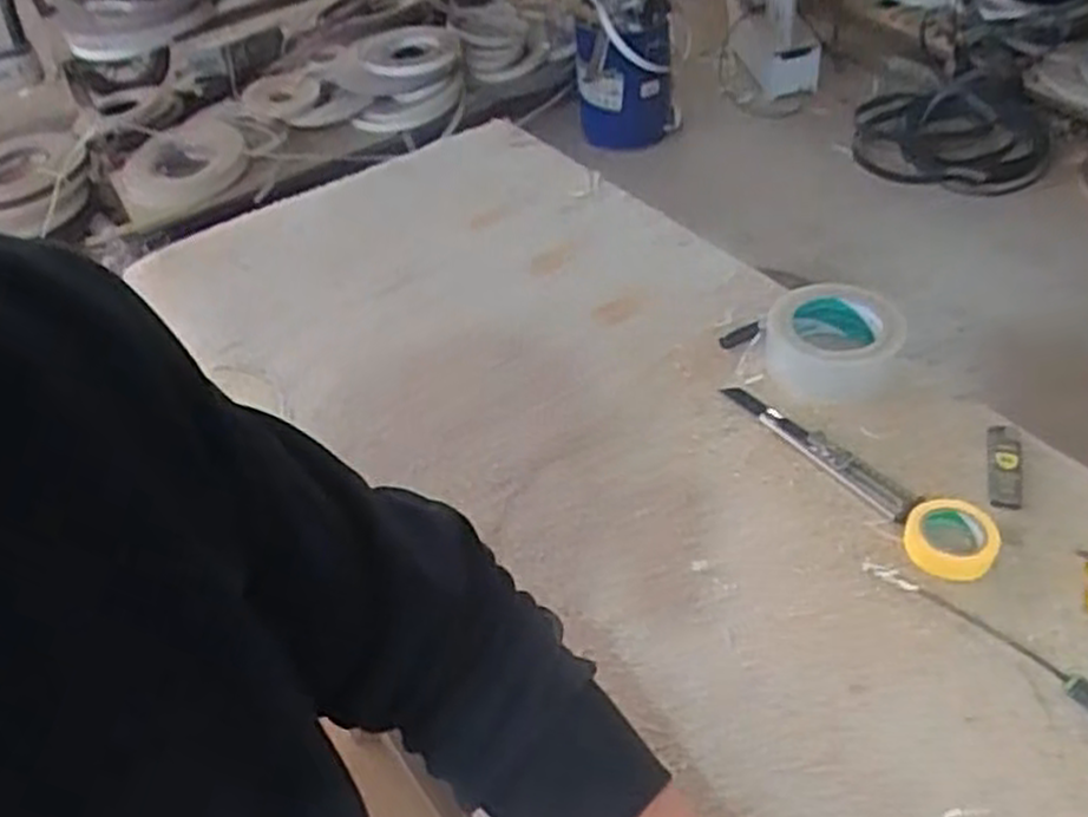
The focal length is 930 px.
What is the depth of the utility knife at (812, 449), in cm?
76.0
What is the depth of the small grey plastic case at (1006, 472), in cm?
72.3
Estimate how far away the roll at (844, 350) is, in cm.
82.2
